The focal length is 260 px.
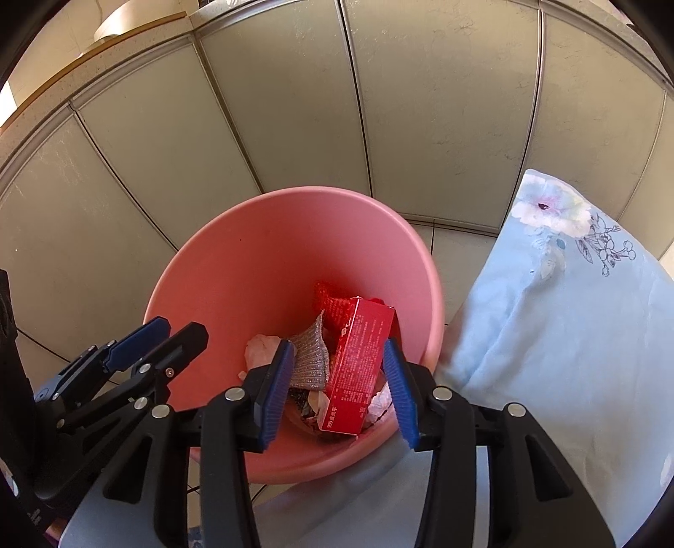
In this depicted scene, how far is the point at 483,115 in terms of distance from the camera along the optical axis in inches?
16.09

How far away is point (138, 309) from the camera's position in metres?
0.451

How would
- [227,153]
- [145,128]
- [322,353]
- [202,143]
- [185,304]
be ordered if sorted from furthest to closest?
1. [227,153]
2. [202,143]
3. [145,128]
4. [322,353]
5. [185,304]

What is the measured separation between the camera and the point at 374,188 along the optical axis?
27.45 inches

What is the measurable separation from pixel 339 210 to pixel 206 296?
0.148 meters

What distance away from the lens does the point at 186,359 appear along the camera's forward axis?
11.8cm

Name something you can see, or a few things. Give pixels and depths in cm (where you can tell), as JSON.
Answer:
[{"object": "silvery scouring cloth", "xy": [309, 356], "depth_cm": 27.6}, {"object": "light blue floral pillow", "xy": [568, 320]}, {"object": "crumpled pale pink bag", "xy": [263, 347], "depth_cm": 28.5}, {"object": "pink bin", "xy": [316, 192], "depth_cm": 21.3}, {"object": "red carton", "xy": [362, 350], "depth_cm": 23.9}]

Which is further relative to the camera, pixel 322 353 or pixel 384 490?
pixel 322 353

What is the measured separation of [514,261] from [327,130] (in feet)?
1.881

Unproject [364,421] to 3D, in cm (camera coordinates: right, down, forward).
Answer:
(2.7, 14.3, 23.0)

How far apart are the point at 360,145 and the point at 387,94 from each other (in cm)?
16.0

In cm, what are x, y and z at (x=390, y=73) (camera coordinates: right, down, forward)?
(10.9, -42.2, 40.3)

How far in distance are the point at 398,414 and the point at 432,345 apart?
50mm

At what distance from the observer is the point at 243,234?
23.7 cm

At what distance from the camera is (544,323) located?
12.5cm

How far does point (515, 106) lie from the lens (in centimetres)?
35.4

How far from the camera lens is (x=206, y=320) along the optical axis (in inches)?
8.95

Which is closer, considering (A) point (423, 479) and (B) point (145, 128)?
(A) point (423, 479)
